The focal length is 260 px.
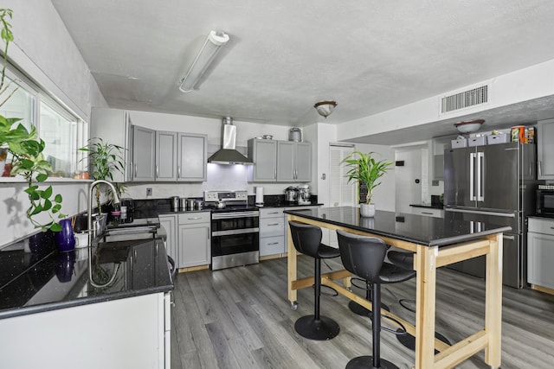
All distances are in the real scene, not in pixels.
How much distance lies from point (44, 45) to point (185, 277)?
2.99m

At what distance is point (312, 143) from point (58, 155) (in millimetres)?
3935

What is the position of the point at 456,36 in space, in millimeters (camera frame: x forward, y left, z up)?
(2027, -1397, 1151)

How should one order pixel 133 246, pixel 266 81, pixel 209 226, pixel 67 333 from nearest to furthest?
pixel 67 333 → pixel 133 246 → pixel 266 81 → pixel 209 226

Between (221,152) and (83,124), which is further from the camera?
(221,152)

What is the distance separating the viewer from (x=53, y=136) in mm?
1935

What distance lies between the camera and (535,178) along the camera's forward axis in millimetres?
3387

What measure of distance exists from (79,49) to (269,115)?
270 cm

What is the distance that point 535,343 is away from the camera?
2.13 metres

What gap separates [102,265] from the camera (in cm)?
139

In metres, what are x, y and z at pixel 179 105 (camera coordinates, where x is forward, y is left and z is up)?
(3.91, 1.46, 1.18)

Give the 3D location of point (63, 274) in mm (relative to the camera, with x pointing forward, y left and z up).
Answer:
(1246, 1020, -430)

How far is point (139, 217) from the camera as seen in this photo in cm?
333

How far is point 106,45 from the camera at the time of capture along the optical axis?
2186 millimetres

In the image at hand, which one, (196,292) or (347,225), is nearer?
(347,225)

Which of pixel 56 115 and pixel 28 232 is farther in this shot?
pixel 56 115

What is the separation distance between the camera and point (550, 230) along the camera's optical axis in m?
3.08

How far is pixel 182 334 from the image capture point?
7.50 feet

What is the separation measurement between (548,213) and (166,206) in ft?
17.3

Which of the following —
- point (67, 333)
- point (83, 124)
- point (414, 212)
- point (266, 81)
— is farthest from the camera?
point (414, 212)

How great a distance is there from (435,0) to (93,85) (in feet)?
10.7

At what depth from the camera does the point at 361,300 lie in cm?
222

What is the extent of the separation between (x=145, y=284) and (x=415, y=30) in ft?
7.89
